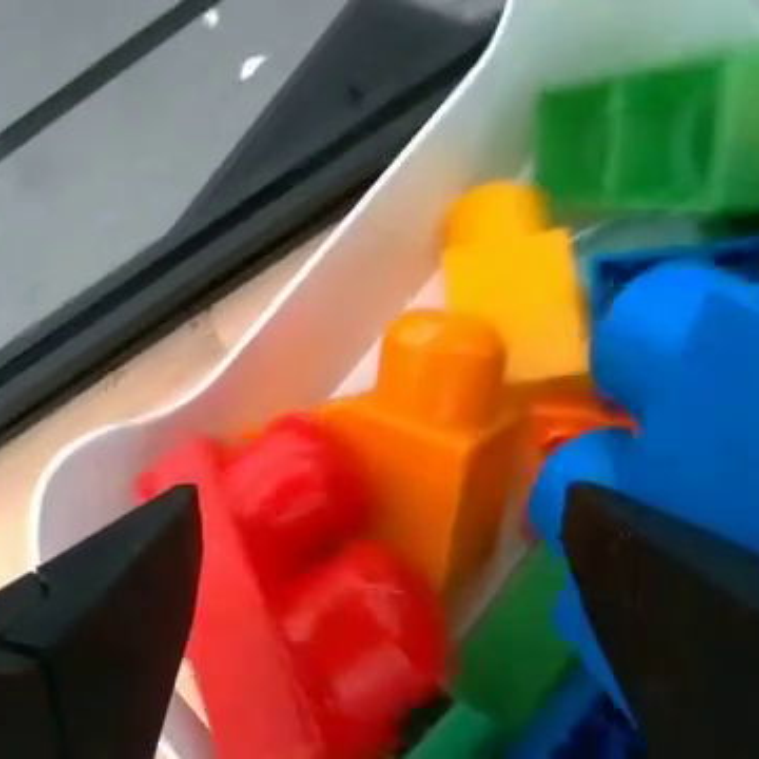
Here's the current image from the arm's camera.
**Question:** If a sideways scanning beam hits the red block at 310,557 after the orange block at 448,431, is it travelling toward the right or left?
**Answer:** Left.

**Question:** Suppose the robot is aiming for the red block at 310,557 but is positioned above the orange block at 448,431 by mistake. To fix this, should it move right or left?
**Answer:** Left.

